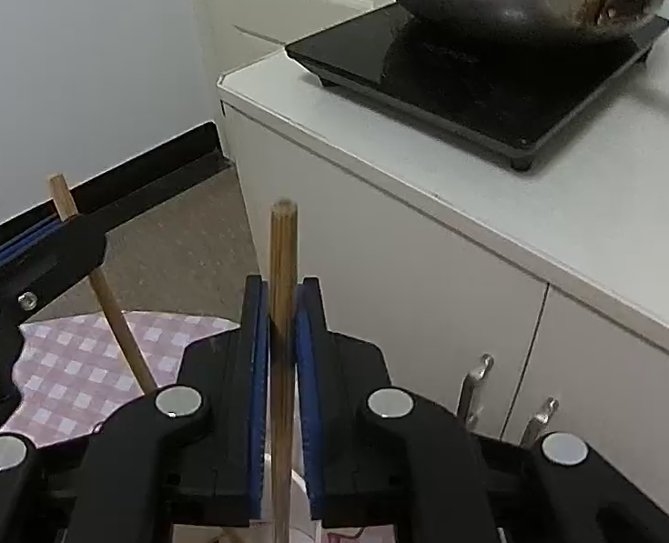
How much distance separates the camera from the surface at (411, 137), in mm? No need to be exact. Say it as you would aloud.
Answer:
Four hundred fifty-nine millimetres.
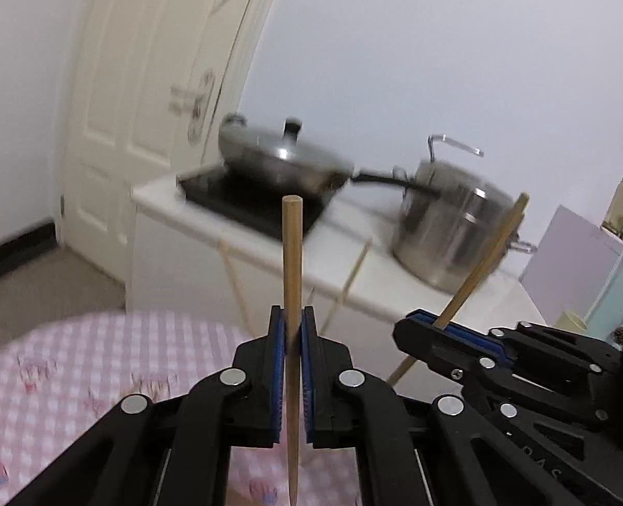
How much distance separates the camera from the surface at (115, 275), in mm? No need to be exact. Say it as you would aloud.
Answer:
One thousand three hundred forty millimetres.
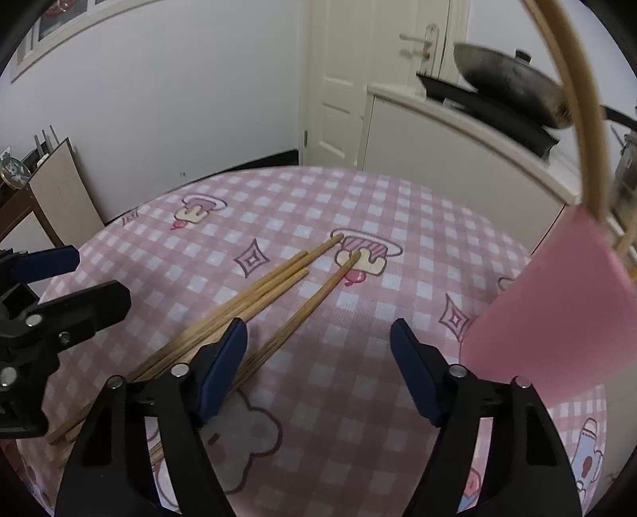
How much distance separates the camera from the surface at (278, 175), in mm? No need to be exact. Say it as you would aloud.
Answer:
Two hundred forty-one millimetres.
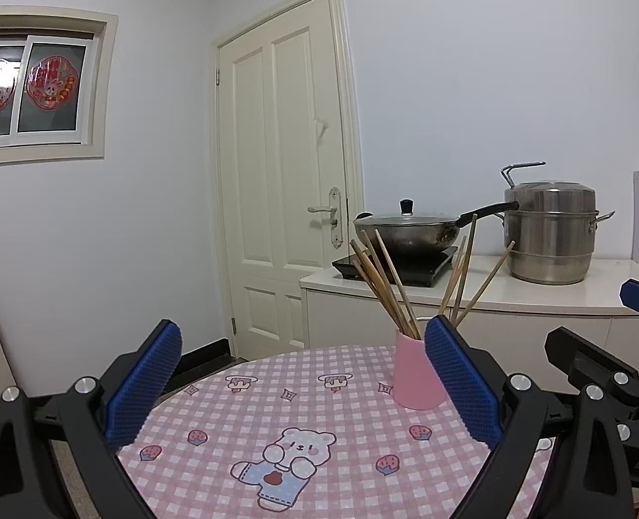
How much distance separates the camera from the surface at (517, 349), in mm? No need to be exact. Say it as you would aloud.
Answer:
Five hundred twenty-two millimetres.
